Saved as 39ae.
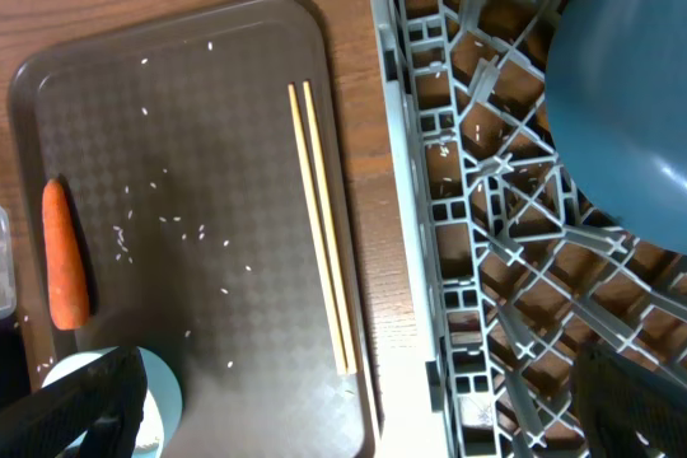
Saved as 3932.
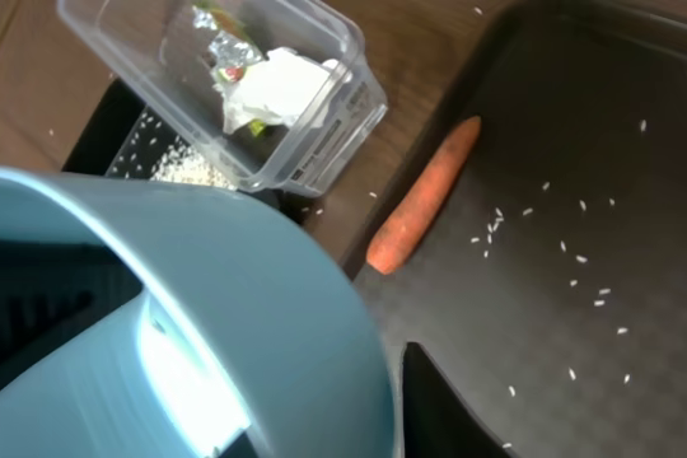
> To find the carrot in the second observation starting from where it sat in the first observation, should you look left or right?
Right.
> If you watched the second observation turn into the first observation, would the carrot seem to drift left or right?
Left.
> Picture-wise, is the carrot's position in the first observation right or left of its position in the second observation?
Left.
